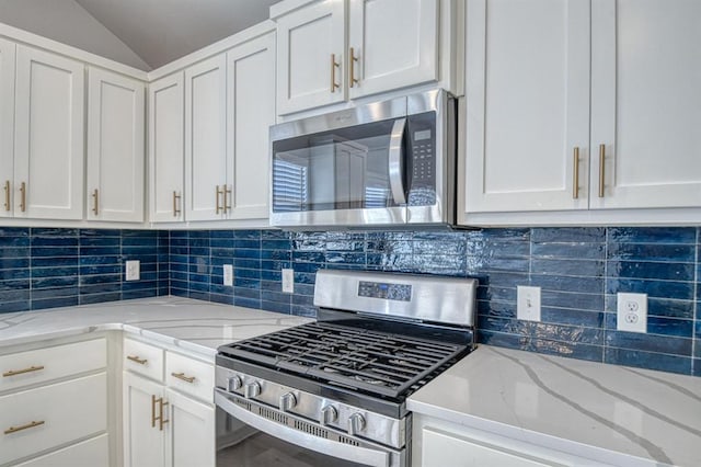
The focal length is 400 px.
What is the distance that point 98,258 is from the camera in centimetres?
240

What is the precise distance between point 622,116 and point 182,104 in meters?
1.97

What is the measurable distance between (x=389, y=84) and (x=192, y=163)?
1209mm

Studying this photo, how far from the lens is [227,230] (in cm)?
236

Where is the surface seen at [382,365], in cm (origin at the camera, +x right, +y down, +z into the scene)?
(10, 40, 123)

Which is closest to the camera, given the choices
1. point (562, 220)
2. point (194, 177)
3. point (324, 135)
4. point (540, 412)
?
point (540, 412)

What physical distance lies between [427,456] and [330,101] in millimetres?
1197

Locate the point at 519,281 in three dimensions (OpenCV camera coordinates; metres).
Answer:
(0.60, 0.17, 1.44)

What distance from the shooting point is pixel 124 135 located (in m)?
2.23

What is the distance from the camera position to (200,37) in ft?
7.88

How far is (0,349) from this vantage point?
1579 millimetres

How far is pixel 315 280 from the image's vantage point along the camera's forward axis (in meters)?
1.90

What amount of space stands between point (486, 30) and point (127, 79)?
1.94 meters

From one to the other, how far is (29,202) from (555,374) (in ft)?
7.48

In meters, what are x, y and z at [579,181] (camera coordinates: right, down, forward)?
(0.62, -0.14, 1.09)

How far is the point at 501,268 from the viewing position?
57.9 inches

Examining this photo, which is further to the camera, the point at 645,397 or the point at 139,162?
the point at 139,162

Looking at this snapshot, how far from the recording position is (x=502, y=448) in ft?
2.97

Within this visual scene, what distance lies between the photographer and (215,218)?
1.99m

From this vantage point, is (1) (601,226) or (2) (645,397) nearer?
(2) (645,397)

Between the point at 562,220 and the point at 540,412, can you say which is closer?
the point at 540,412

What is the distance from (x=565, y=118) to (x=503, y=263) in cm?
56

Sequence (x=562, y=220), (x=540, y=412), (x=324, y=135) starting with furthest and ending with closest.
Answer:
(x=324, y=135) > (x=562, y=220) > (x=540, y=412)
